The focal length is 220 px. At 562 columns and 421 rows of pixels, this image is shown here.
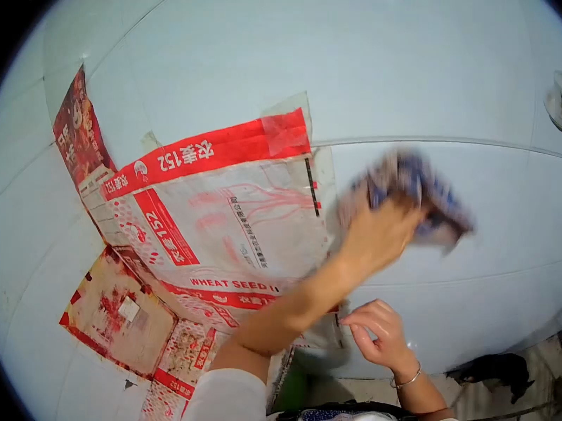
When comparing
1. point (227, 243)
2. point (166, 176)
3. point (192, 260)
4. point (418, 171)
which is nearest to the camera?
point (418, 171)

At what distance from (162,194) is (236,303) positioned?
368 mm

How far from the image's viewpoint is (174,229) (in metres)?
0.450

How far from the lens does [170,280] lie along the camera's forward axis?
60.2cm

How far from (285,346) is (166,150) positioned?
1.197 feet

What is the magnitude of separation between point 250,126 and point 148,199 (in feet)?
0.986

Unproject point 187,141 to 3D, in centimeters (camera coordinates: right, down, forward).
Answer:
(-14.8, -10.8, 30.6)

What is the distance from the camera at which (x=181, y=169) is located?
334 mm

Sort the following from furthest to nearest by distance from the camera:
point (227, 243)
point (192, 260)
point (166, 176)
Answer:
1. point (192, 260)
2. point (227, 243)
3. point (166, 176)

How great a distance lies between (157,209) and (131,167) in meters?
0.110

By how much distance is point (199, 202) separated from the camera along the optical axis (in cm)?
36.6

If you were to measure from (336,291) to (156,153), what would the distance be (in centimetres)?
37.1

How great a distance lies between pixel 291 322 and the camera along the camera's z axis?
0.267 meters

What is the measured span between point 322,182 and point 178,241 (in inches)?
14.54

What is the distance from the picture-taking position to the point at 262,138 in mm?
268

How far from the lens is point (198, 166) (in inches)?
12.70

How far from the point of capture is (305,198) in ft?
1.014

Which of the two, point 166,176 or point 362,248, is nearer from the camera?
point 362,248

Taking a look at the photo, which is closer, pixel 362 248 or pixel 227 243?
pixel 362 248

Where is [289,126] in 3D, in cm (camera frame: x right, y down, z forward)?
(0.9, -10.4, 25.5)

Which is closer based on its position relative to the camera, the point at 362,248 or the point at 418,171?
the point at 418,171

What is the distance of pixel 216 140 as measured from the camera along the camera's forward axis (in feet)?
0.953

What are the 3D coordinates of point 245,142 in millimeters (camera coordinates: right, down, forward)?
(-49, -91, 276)
